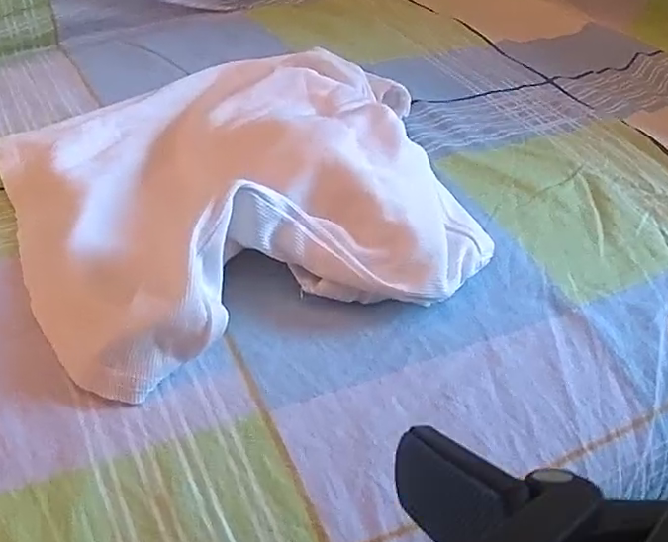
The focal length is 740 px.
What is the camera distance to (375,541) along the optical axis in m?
0.28

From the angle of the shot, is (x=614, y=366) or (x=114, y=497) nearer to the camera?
(x=114, y=497)

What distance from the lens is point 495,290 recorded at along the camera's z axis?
37.4 cm

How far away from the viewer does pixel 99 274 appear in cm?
33.2

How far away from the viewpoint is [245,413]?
0.30 metres

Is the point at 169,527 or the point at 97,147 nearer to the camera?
the point at 169,527

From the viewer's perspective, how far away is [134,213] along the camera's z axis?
1.240 feet

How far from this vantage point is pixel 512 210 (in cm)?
42.9

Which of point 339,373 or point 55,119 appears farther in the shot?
point 55,119

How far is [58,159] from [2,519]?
217mm

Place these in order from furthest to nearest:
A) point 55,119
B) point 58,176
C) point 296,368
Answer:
point 55,119 > point 58,176 > point 296,368

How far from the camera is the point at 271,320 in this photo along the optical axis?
1.122ft

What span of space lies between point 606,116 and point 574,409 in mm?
283

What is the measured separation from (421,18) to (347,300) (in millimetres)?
404

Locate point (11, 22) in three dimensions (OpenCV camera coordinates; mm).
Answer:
(-256, -206, 539)

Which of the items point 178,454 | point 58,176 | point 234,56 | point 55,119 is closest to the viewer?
point 178,454

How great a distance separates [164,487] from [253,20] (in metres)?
0.47

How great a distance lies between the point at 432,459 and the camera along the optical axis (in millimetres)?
130

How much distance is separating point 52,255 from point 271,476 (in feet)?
0.52

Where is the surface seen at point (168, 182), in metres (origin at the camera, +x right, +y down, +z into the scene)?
(-0.091, -0.049, 0.401)

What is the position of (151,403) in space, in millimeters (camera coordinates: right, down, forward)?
(-76, 56, 302)

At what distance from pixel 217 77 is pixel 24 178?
15.3cm

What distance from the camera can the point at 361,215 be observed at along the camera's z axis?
349 mm
